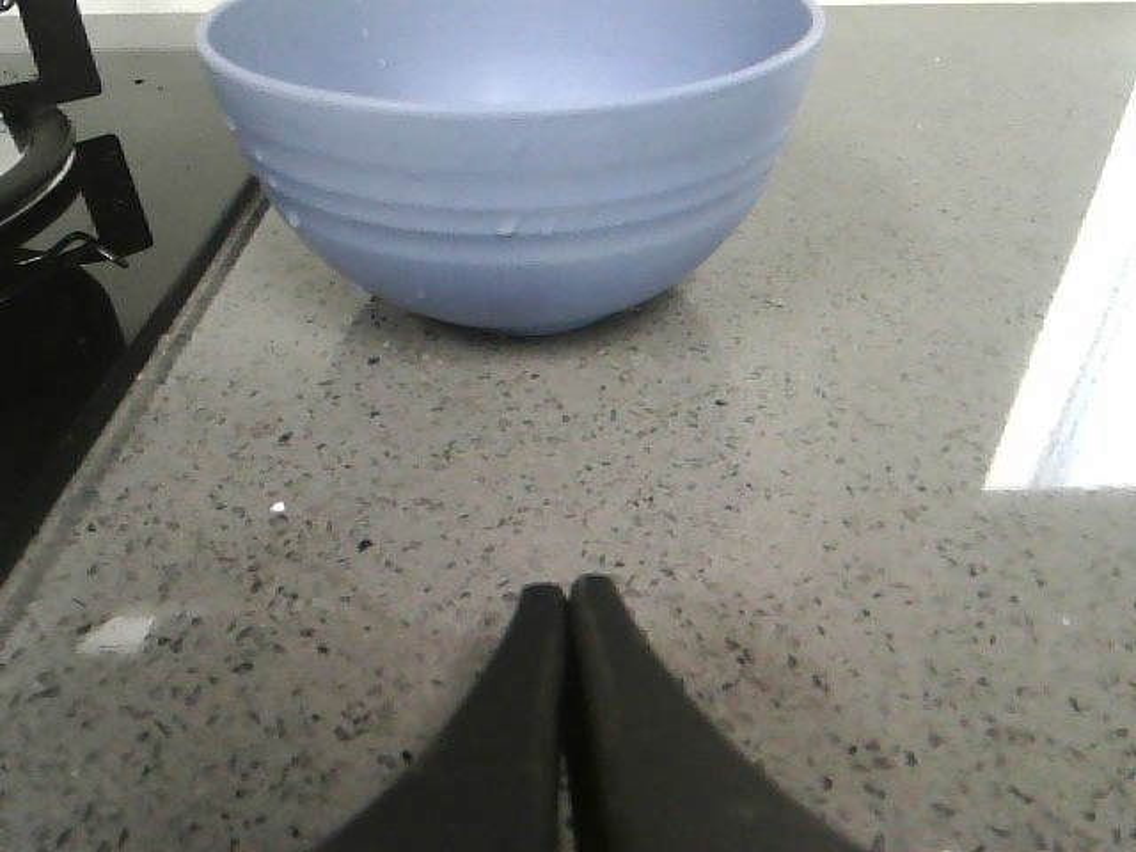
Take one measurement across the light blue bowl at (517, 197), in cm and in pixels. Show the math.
Actual span ≈ 11.6 cm
Edge pixels: (256, 167), (773, 167)
Span in pixels = 773 - 256 = 517 px
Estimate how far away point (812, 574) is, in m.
0.169
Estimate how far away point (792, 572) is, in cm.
16.9
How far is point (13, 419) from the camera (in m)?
0.200
